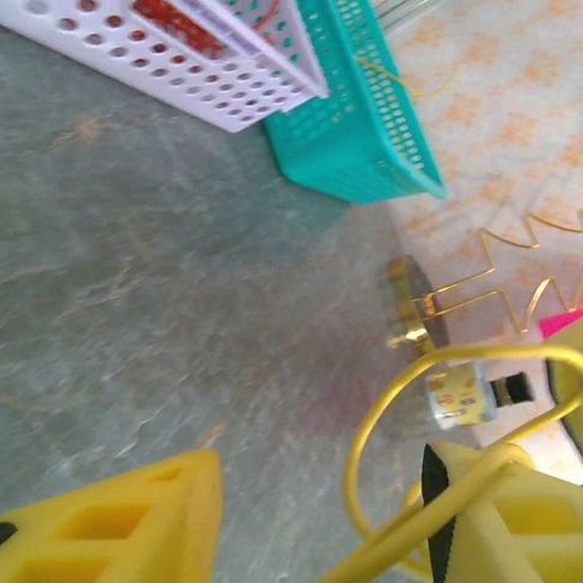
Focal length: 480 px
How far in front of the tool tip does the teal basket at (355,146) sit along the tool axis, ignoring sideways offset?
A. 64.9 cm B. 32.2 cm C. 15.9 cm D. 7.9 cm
B. 32.2 cm
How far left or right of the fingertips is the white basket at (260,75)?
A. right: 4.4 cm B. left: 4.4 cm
B. left: 4.4 cm
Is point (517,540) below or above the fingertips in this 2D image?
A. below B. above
A. below
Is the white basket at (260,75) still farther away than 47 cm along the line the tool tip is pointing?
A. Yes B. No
B. No
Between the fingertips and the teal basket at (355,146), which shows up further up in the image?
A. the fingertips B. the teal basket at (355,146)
B. the teal basket at (355,146)
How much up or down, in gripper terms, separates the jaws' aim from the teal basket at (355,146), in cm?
up: 1.2 cm
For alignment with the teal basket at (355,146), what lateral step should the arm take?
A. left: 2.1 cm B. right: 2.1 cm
B. right: 2.1 cm
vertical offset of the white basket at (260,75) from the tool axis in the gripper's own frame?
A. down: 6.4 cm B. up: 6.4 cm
B. up: 6.4 cm
